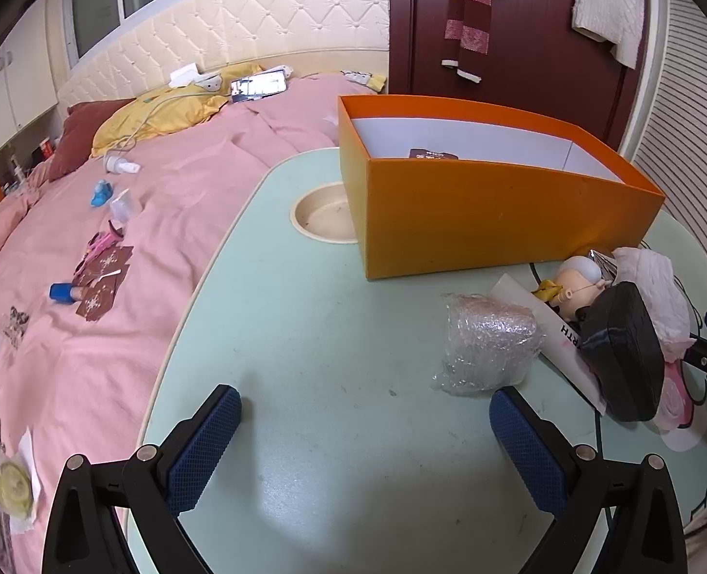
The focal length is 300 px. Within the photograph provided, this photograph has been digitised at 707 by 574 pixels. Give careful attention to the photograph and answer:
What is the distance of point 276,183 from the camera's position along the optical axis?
0.239 m

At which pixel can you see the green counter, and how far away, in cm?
(317, 343), 13.0 cm

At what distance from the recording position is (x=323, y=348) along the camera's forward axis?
0.129m

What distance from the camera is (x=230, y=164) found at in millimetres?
372

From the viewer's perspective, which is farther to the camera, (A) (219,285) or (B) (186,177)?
(B) (186,177)

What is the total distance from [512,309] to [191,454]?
11.8 cm

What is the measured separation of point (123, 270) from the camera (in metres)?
0.255

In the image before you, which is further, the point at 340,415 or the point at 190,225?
the point at 190,225

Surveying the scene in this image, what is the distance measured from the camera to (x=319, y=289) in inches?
6.00

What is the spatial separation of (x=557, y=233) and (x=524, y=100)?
0.840 m

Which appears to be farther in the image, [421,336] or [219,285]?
[219,285]

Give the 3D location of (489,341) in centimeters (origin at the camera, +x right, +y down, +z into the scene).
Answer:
(4.9, 1.9, 9.8)

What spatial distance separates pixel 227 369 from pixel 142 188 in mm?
443

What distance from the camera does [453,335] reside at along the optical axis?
0.341 ft

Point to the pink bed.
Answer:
(79, 359)

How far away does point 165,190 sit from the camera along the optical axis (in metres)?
0.360

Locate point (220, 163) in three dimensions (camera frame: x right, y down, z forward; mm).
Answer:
(-196, -183, 381)

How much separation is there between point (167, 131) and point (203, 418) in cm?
81.9

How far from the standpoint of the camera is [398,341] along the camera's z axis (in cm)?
12.9
